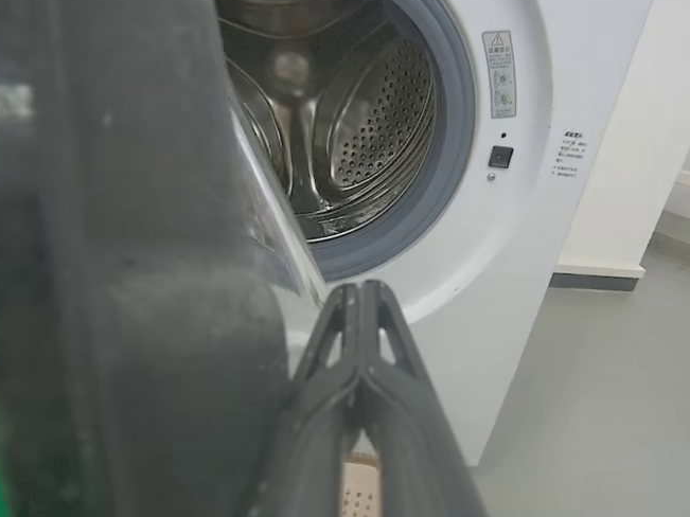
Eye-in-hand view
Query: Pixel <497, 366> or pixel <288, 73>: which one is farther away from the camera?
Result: Pixel <288, 73>.
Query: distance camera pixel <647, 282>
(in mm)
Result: 1443 millimetres.
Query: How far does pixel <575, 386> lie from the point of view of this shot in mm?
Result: 996 millimetres.
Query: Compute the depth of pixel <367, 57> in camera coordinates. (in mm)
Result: 844 millimetres.
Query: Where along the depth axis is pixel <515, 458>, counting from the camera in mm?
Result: 816 millimetres.
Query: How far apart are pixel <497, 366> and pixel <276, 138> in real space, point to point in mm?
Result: 507 millimetres.
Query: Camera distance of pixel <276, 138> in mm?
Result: 877 millimetres.
